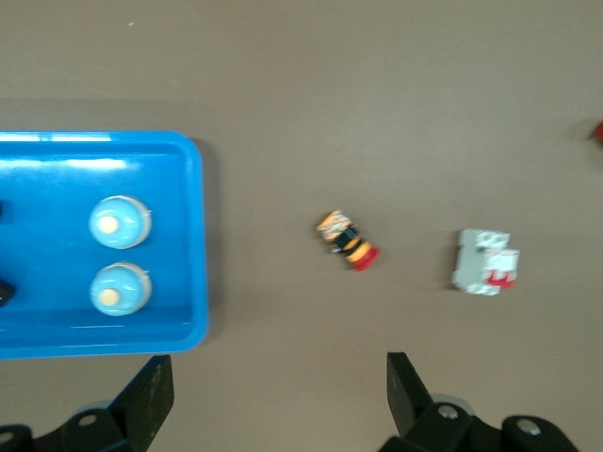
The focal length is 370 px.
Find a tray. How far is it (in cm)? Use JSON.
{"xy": [55, 173], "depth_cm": 43.4}
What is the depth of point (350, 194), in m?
0.465
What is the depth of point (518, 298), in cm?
49.8
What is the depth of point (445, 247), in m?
0.482
